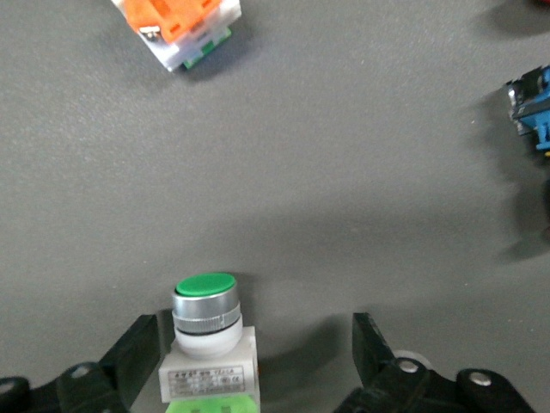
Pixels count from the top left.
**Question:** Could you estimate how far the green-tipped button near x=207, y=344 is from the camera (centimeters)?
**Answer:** 13.1 cm

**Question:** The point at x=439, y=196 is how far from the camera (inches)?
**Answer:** 6.1 in

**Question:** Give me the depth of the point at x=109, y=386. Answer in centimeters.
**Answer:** 9.3 cm

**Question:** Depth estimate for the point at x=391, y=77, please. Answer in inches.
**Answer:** 5.8 in

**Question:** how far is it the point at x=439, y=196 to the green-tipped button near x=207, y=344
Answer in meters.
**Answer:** 0.122 m

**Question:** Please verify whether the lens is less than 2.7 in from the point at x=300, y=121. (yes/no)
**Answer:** No

